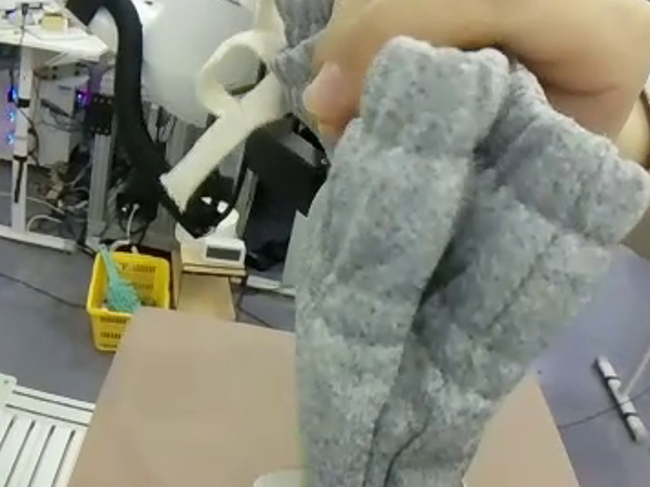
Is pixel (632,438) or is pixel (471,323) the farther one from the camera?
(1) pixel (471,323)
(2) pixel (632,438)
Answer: 2
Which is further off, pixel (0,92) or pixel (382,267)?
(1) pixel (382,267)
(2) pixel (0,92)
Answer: 2
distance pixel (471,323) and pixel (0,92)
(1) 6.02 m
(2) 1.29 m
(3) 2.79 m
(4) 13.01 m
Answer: 3
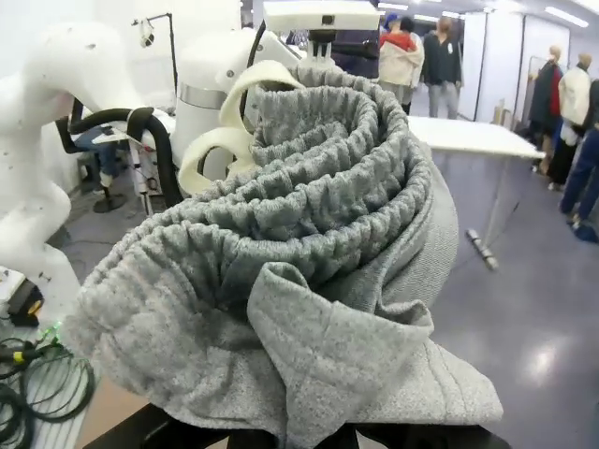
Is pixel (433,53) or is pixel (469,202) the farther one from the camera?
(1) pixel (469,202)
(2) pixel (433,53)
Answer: 2
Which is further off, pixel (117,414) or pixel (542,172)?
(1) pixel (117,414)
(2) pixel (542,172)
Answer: 2
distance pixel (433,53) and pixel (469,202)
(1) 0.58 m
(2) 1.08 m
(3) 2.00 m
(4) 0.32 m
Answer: 3
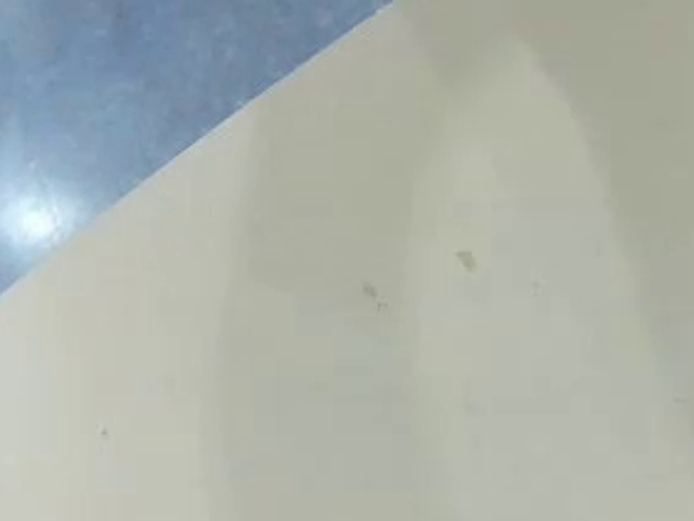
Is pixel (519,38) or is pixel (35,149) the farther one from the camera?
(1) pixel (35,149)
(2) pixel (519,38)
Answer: 1
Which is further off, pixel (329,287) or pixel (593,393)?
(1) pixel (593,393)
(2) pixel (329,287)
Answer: 2
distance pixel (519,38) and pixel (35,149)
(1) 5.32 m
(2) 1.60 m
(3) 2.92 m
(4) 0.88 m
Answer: 2
